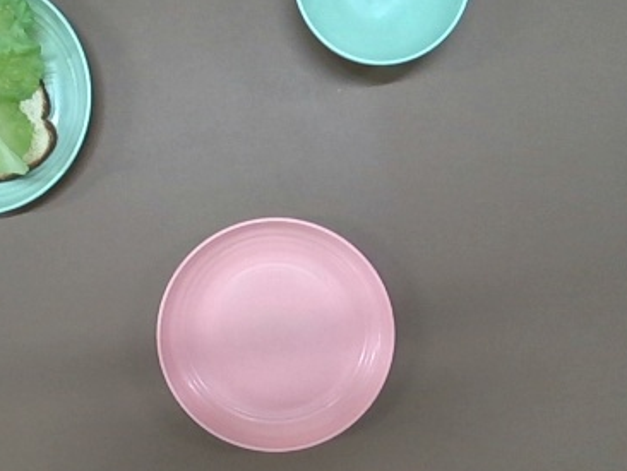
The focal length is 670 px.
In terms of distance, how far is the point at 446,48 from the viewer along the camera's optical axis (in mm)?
576

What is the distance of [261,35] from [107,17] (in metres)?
0.132

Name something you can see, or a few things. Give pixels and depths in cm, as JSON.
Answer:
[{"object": "pink plate", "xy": [276, 334], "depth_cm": 57.5}]

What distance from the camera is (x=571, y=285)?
595 millimetres

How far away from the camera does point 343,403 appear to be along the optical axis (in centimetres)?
56.7

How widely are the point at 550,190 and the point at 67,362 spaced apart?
0.445 metres

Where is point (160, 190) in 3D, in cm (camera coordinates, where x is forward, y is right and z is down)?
(56.5, -13.3, -3.8)

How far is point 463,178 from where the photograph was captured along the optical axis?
58.4cm

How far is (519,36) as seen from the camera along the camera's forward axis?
22.85 inches

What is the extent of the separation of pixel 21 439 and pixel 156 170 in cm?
27.0

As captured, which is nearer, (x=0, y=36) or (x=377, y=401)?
(x=0, y=36)

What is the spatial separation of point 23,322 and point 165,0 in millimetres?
305

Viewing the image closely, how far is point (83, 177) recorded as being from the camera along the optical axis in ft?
1.835

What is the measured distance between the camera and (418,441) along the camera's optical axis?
0.593m

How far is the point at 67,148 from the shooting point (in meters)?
0.542

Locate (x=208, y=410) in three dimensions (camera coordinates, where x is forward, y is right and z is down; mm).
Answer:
(556, -90, 149)

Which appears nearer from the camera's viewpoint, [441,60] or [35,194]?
[35,194]
